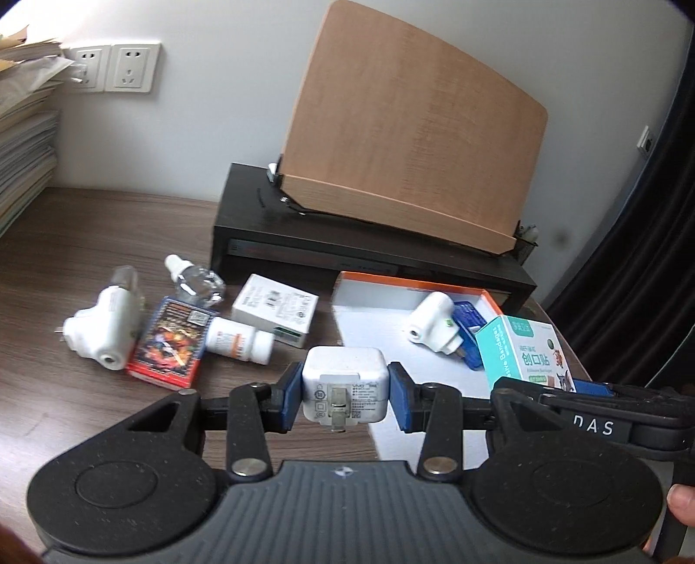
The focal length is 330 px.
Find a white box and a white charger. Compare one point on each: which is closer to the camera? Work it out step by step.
White box: at (271, 306), depth ≈ 31.4 cm
White charger: at (343, 380), depth ≈ 12.7 cm
Compare the depths: 12.7 < 31.4
Answer: white charger
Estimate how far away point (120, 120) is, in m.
0.354
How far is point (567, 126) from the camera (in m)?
0.508
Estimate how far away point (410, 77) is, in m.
0.332
